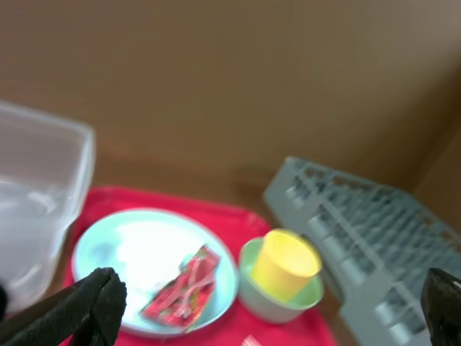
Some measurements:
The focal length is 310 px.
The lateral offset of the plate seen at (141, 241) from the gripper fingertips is 16.9 cm to the left.
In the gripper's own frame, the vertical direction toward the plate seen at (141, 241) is down.
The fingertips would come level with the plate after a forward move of 24.8 cm.
